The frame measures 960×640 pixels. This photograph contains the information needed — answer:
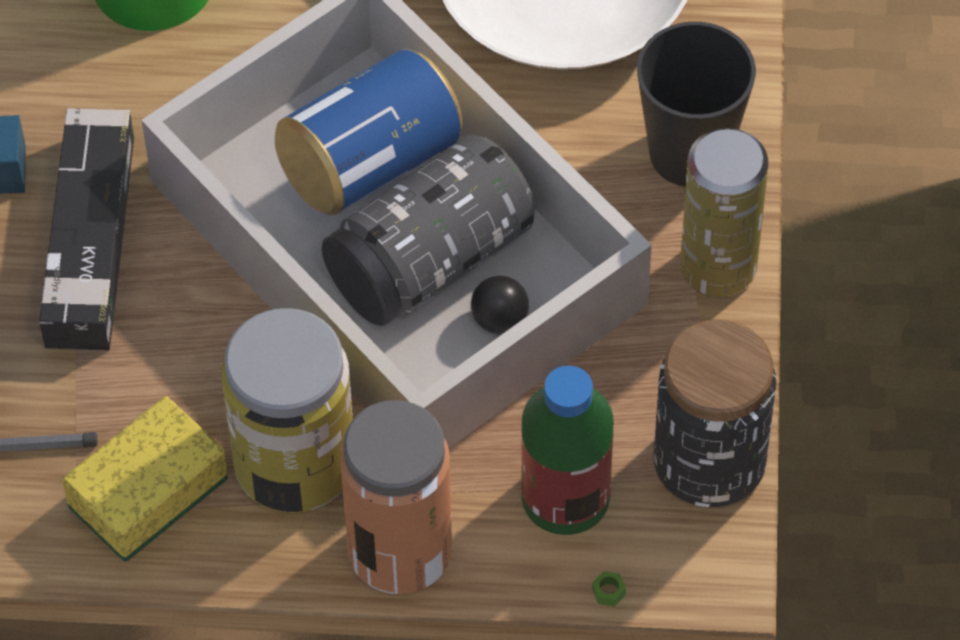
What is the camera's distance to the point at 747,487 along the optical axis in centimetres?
229.7

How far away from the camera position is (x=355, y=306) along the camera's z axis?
2.378 meters

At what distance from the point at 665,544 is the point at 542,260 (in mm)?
233

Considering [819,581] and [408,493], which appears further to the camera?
[819,581]

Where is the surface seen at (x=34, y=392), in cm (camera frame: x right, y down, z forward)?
(-30.1, 4.9, 236.1)

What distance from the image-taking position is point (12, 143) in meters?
2.420

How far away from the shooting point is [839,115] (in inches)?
138.37

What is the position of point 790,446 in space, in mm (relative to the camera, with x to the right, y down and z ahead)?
(294, 120, 3314)

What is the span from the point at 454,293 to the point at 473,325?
29mm

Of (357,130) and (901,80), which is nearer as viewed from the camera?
(357,130)

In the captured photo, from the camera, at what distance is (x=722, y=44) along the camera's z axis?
2399 mm

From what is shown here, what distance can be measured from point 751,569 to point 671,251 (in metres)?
0.251

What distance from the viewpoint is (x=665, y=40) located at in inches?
94.35

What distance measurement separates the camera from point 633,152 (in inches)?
96.85

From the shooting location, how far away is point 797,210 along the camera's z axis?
11.335 feet

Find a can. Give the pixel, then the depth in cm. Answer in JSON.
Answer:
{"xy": [723, 211], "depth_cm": 230.1}

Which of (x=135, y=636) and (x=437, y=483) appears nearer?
(x=437, y=483)

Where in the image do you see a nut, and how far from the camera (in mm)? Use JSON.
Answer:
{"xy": [609, 579], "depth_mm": 2276}

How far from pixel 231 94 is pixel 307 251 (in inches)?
4.78
